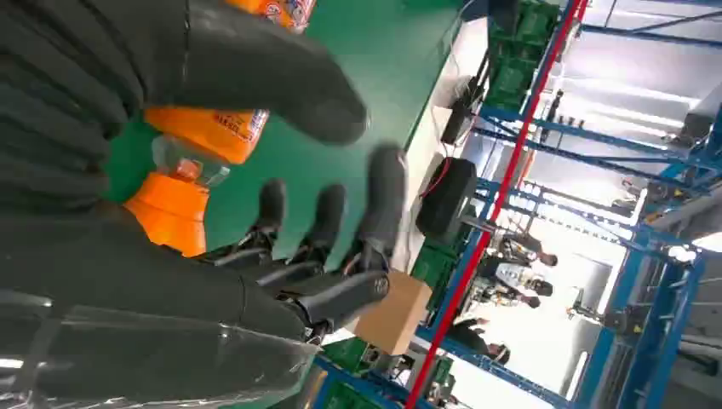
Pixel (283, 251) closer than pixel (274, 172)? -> no
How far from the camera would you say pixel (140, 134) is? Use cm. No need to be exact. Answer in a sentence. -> In this image, the depth of pixel (140, 134) is roughly 27 centimeters.
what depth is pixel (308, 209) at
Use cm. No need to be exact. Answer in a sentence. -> Measured from the camera, pixel (308, 209) is 54 centimeters away.
